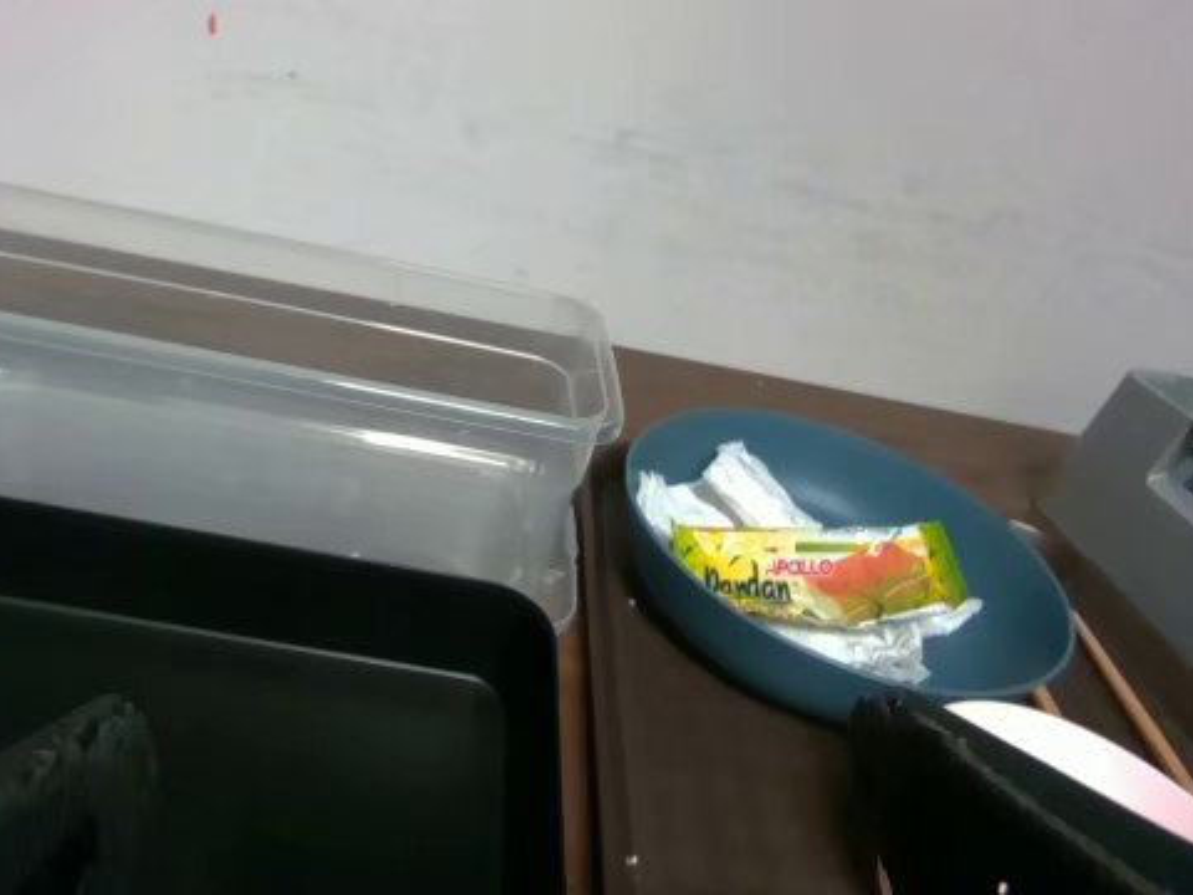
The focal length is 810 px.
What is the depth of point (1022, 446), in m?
0.61
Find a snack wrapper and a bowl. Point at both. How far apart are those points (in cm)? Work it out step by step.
Snack wrapper: at (813, 575), depth ≈ 37.1 cm
Bowl: at (851, 481), depth ≈ 44.1 cm
Difference in the image plane ≈ 6.3 cm
Depth difference = 44.1 - 37.1 = 7.0 cm
Distance = √(difference in the image plane² + depth difference²) = √(6.3² + 7.0²) = 9.4 cm
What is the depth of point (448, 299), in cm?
39.8
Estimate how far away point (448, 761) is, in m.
0.28
